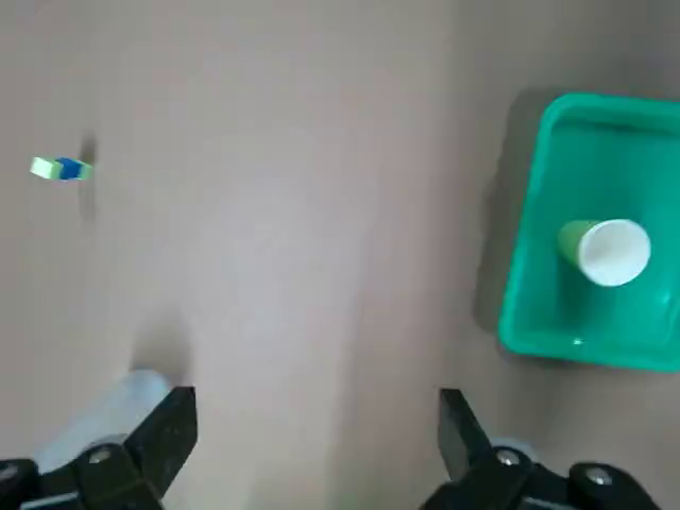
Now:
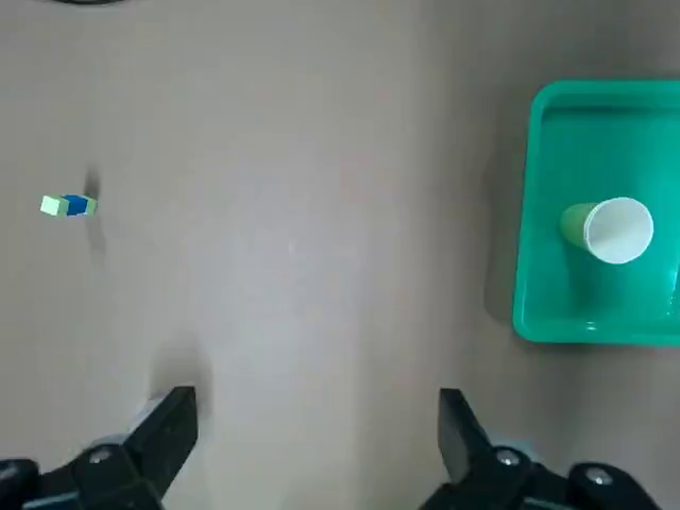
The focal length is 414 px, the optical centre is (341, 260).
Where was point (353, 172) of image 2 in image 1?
[355, 165]
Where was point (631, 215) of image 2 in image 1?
[629, 238]
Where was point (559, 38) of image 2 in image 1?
[577, 50]
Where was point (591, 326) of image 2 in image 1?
[578, 343]
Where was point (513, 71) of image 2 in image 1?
[528, 79]
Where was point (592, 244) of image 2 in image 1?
[587, 263]
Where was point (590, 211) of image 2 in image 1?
[588, 230]
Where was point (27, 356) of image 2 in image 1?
[6, 318]
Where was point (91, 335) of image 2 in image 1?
[74, 303]
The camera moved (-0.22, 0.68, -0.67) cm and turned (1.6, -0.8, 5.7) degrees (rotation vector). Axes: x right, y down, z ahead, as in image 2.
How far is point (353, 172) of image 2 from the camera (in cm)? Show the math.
Match in image 1: (355, 165)
Lens distortion: small
Without the rotation = (355, 165) rotated by (-1.6, 0.8, -5.7) degrees = (352, 176)
Disparity in y = 176 - 172 = 4 px, too small to triangulate
Depth by eye ≈ 55.6 cm
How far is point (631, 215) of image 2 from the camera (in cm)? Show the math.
Match in image 1: (629, 238)
Lens distortion: small
Without the rotation = (629, 238) rotated by (-1.6, 0.8, -5.7) degrees = (634, 220)
Disparity in y = 220 - 215 = 5 px, too small to triangulate
Depth by eye ≈ 45.4 cm
